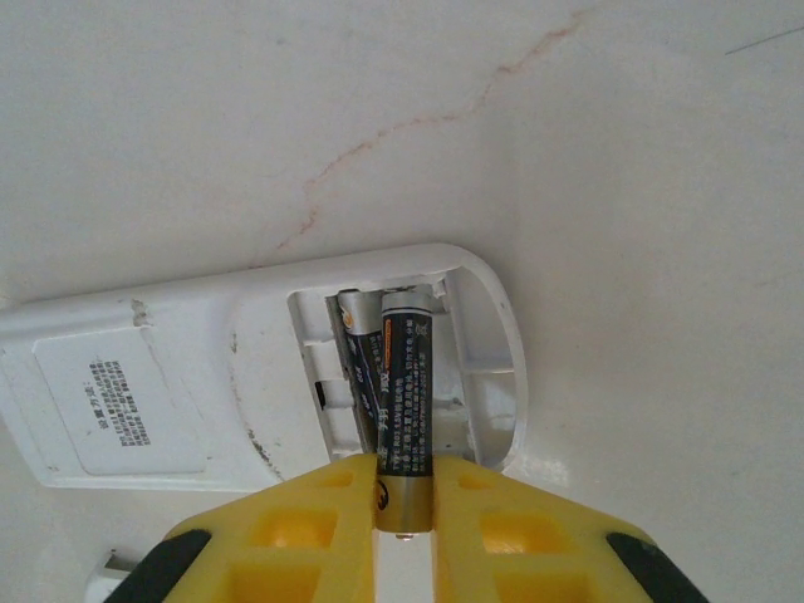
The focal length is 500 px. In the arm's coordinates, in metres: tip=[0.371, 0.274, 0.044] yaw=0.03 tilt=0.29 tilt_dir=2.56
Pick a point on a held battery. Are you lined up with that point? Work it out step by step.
Held battery: pixel (405, 402)
Spot straight below the gripper: (406, 477)
Error right in the picture: about 0.000 m
Error up in the picture: about 0.016 m
Picture right, in the arm's axes = (cos(yaw), sin(yaw)) = (cos(0.03), sin(0.03)) = (1.000, 0.030)
Picture up, in the arm's axes = (-sin(yaw), cos(yaw)) = (-0.030, 1.000)
Move = error right * picture right + error up * picture up = 0.000 * (1.000, 0.030) + 0.016 * (-0.030, 1.000) = (0.000, 0.016) m
Goal = tip + move = (0.371, 0.274) + (0.000, 0.016) = (0.371, 0.290) m
Length of the move = sqrt(0.000^2 + 0.016^2) = 0.016 m
Lined up (within 0.02 m)? 0.016 < 0.02, so yes
